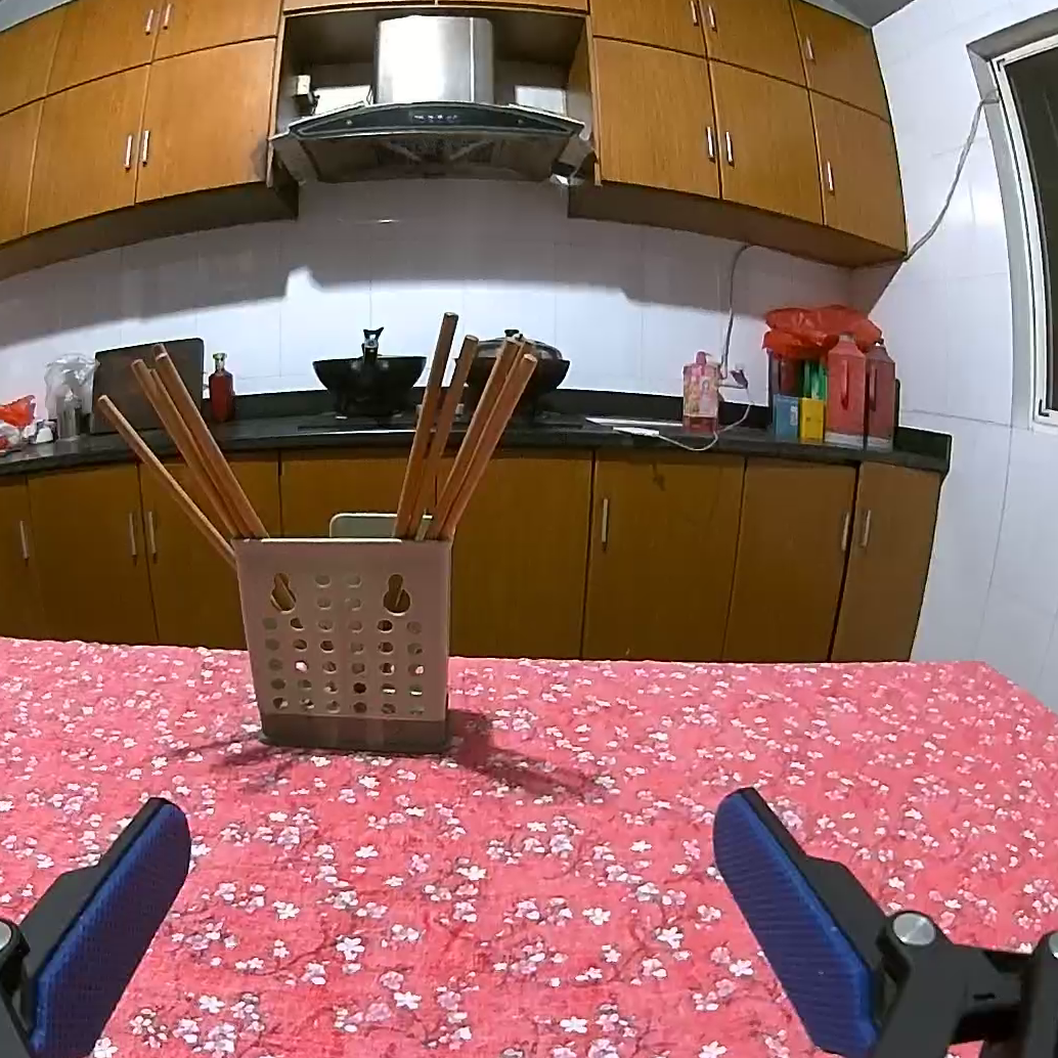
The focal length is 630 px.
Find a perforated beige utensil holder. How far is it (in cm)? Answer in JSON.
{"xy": [343, 620], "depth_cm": 37.6}
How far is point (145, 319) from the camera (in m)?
1.803
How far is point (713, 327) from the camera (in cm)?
186.7
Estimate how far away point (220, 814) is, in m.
0.335
